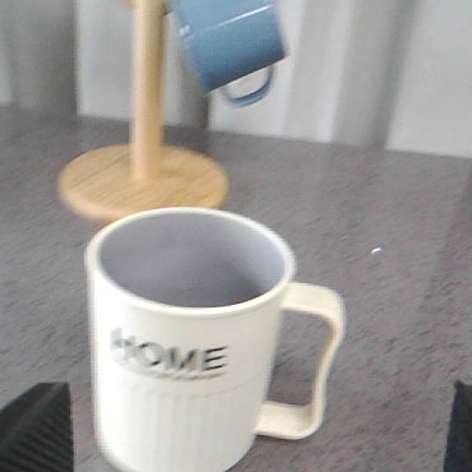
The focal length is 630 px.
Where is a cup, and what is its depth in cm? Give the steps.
Position in the image: (191, 286)
Edges: (210, 209), (225, 469)
Size in the image = √((225 - 210)² + (469 - 209)²) = 260 px
Actual size ≈ 11.8 cm
Distance = focal length · actual size / size in the image = 630 · 11.8 / 260 = 28.6 cm
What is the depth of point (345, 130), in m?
0.651
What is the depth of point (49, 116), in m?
0.626
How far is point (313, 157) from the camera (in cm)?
61.1
